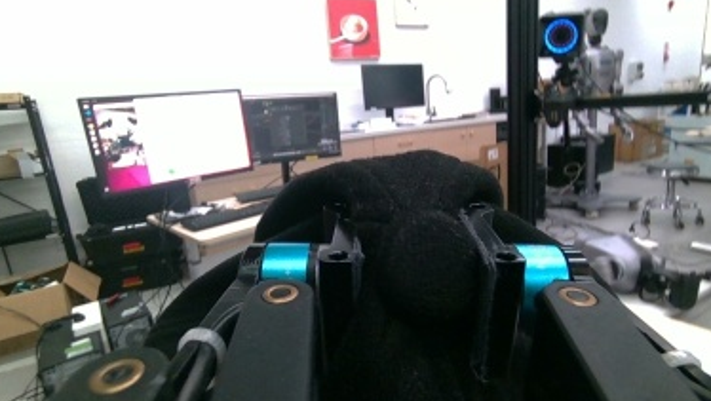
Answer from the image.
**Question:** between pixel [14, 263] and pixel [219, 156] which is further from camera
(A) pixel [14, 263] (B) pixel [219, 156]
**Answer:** A

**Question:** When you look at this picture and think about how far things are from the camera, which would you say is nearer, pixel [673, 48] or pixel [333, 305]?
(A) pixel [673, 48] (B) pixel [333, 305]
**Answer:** B

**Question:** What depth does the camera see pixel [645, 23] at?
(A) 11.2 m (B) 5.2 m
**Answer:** B

